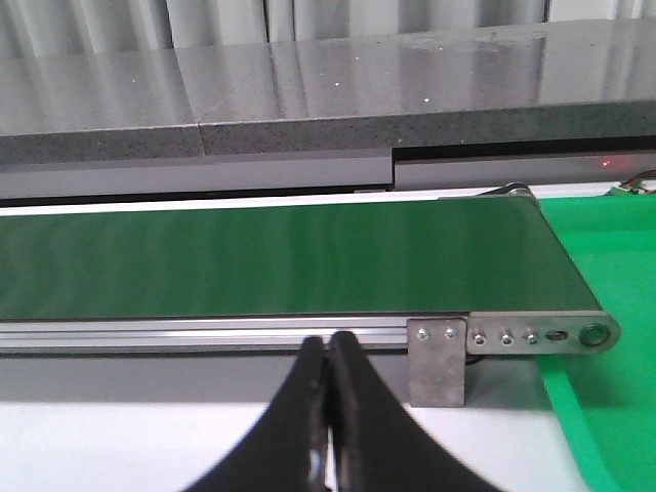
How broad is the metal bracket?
33 millimetres

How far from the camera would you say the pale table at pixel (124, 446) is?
319 millimetres

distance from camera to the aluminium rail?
316 millimetres

